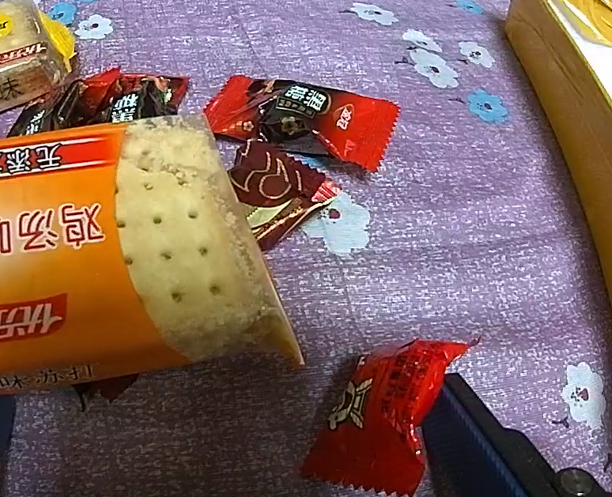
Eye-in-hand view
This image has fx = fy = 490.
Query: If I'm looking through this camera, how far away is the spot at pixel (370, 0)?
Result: ~240 millimeters.
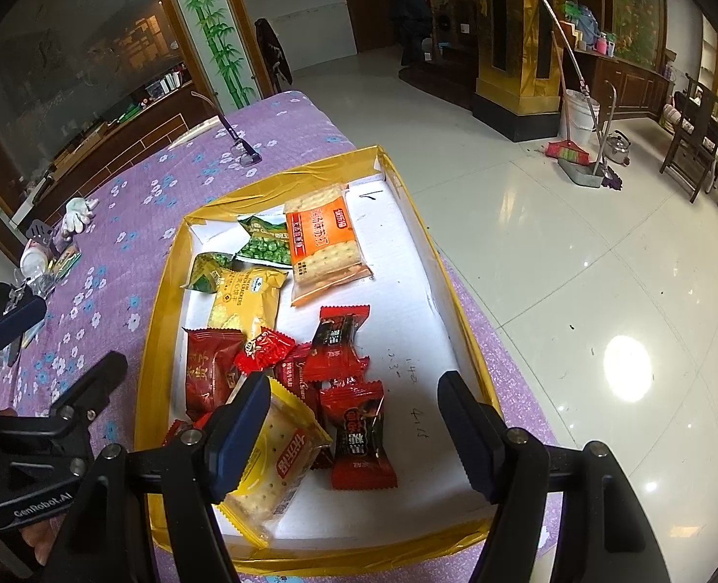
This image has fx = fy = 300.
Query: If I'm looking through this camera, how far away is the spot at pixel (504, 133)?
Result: ~1688 millimeters.
